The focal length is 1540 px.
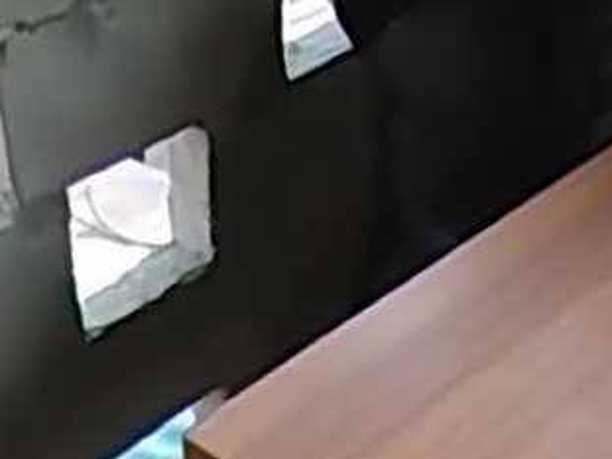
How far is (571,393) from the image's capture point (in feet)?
3.840

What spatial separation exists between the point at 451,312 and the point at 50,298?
0.619 m

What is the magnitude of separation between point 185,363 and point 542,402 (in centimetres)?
86.0

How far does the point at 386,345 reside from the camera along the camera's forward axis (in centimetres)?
123.3

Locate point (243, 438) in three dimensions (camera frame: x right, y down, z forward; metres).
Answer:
(-0.046, 0.152, 1.123)

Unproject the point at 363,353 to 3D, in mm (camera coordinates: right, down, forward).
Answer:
(45, 99, 1226)

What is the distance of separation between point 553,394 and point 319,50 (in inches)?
40.03

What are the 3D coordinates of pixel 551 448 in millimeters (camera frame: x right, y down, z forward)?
(181, 161, 1121)

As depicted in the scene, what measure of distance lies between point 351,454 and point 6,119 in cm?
74.4

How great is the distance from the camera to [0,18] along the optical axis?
1.569 meters

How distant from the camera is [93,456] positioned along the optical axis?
6.203 ft

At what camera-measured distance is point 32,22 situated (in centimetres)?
162.1

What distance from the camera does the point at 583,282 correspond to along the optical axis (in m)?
1.303

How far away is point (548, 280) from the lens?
1.305 meters

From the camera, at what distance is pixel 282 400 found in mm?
1170

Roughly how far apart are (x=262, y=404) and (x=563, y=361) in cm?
24.1

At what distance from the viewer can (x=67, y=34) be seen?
1653mm

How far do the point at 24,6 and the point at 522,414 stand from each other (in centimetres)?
73.1
